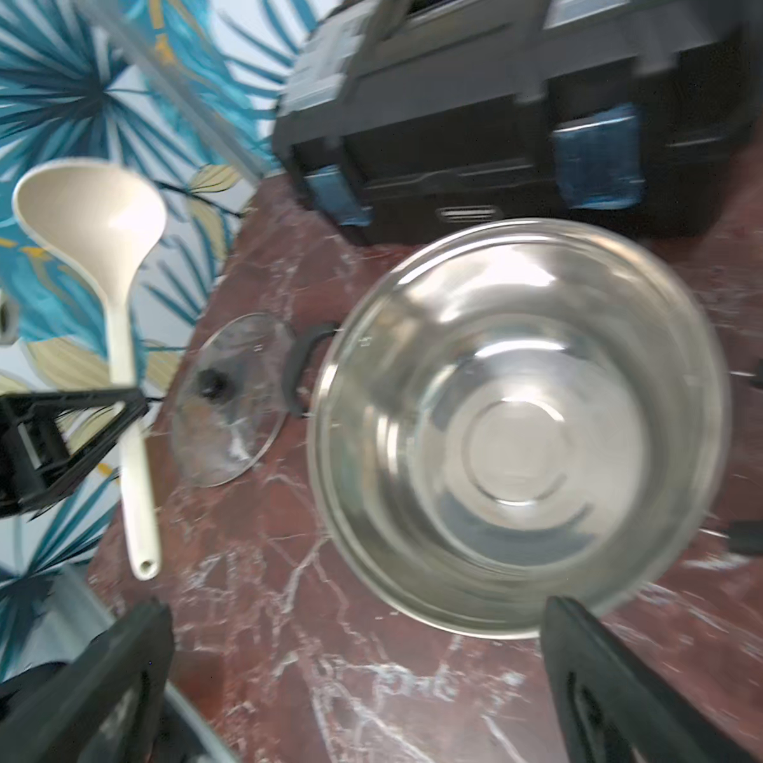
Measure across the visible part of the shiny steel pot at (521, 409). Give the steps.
Real size ≈ 25.4 cm
Opposite edges: (314, 492), (723, 360)
Apparent size = √((723 - 314)² + (492 - 360)²) = 430 px
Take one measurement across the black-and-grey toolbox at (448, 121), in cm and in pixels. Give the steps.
Real size ≈ 38.8 cm
Opposite edges: (276, 121), (754, 121)
Apparent size = 754 - 276 = 478 px
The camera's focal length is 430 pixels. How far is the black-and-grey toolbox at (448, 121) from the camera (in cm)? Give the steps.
Depth = focal length × real size / apparent size = 430 × 38.8 / 478 = 34.9 cm
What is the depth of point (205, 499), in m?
0.566
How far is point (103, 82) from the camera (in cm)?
64.9
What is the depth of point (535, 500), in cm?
34.5
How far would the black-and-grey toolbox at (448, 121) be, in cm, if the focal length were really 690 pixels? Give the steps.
Depth = focal length × real size / apparent size = 690 × 38.8 / 478 = 56.0 cm
